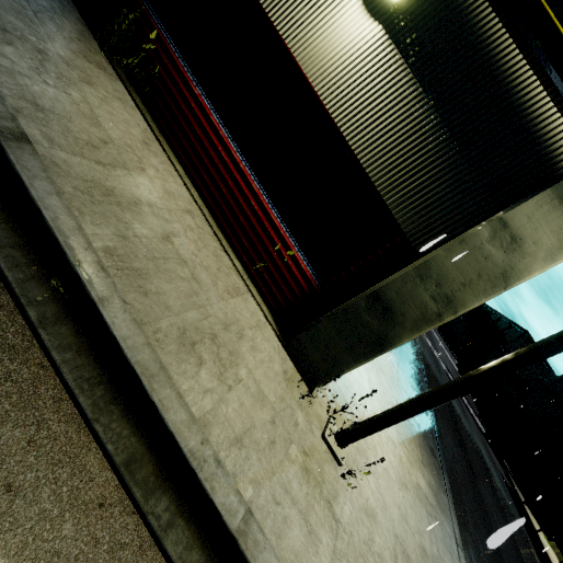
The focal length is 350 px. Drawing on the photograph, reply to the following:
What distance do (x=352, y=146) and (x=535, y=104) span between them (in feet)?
7.97

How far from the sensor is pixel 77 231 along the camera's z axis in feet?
10.8

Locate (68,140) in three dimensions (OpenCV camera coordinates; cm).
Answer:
(-231, -151, 399)

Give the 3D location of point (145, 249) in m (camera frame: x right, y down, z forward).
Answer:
(-1.53, -0.35, 4.02)

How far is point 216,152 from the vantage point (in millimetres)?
6251

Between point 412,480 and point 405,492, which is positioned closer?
point 405,492

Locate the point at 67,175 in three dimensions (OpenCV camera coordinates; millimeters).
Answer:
(-2138, -1040, 3649)

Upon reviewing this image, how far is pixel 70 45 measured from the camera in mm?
5295

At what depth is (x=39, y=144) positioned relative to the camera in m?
3.58

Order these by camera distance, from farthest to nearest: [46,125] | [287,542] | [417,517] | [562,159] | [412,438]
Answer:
[412,438]
[417,517]
[562,159]
[46,125]
[287,542]

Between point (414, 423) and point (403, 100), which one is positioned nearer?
point (403, 100)

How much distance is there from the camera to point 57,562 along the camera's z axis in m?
2.02

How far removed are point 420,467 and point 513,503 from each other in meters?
22.1

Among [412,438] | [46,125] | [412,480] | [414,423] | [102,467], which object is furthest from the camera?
[414,423]

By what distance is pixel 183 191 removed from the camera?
572 centimetres

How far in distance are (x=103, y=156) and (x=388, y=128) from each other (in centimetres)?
392

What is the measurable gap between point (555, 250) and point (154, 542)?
555 cm

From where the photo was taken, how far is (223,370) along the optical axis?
395cm

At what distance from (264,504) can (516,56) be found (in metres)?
6.26

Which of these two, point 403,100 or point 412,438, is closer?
point 403,100

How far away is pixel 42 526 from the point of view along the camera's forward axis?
206 centimetres

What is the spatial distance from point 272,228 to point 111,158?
2.56 meters

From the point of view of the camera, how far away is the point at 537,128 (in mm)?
4726
